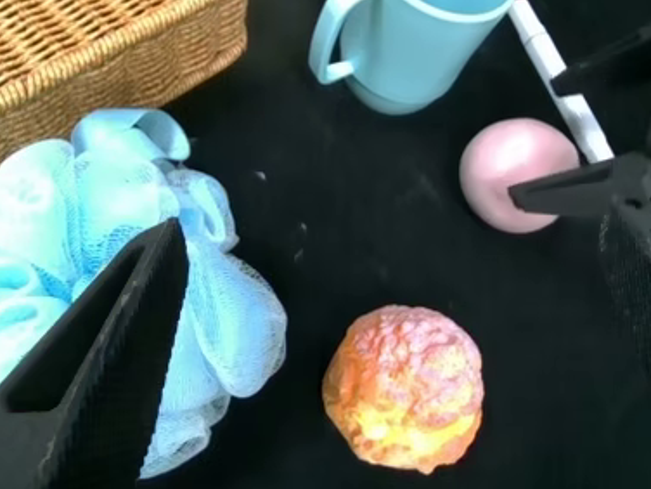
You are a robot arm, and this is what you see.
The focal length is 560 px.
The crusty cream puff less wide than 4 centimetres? no
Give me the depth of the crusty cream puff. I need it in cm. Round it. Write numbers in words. twenty-four centimetres
